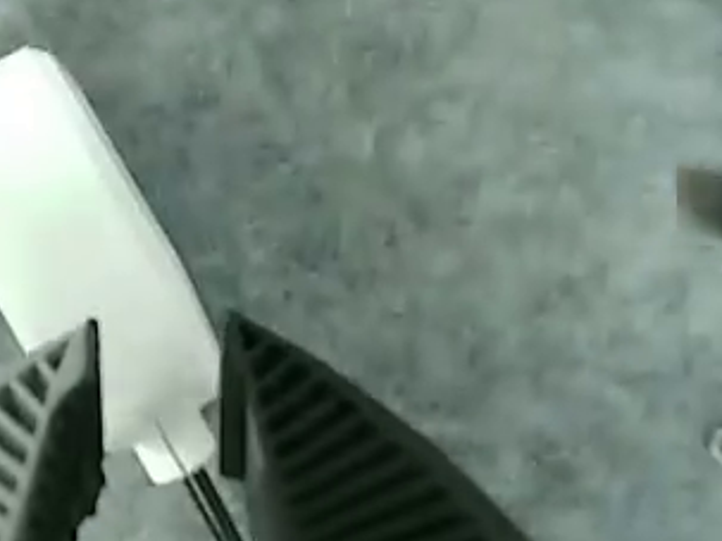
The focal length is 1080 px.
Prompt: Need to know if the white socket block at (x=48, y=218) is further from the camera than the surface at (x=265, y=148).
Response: no

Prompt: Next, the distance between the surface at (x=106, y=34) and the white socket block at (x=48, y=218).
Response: 39mm

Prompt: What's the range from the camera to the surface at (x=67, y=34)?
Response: 146mm

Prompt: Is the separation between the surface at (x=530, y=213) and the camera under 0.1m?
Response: no

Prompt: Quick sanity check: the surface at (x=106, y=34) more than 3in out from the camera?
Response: yes

